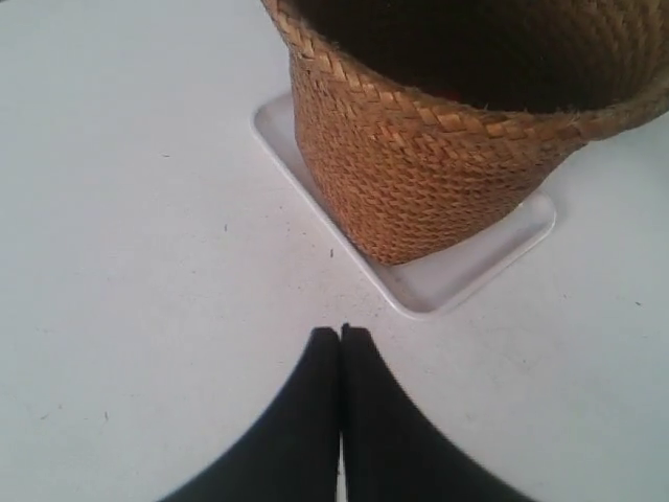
How much distance separates the camera from the spot at (501, 160)?
The depth is 10.7 inches.

At what distance from the camera does the spot at (49, 266) appear?
16.4 inches from the camera.

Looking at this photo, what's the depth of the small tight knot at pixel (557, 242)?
I can't answer that: there isn't a small tight knot in the photo.

Please compute the straight-line distance between the spot at (480, 82) and the white tray at pixel (460, 272).
Estimated: 7.0 inches.

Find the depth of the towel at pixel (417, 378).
This photo doesn't show any towel.

